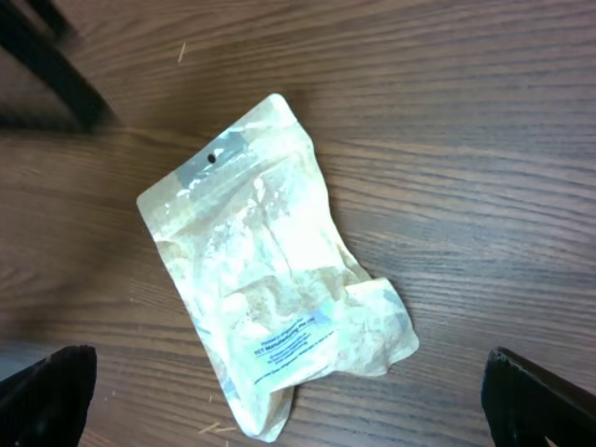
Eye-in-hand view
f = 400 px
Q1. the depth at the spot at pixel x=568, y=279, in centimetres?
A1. Approximately 24.8 centimetres.

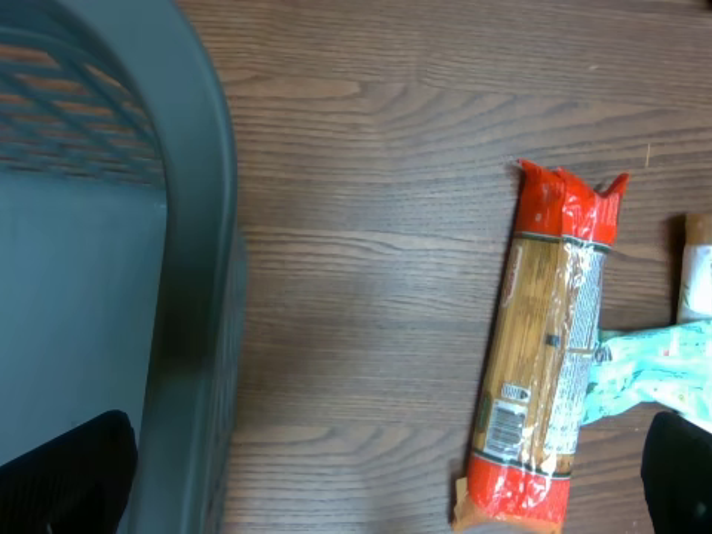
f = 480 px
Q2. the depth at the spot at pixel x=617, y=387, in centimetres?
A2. Approximately 37.4 centimetres.

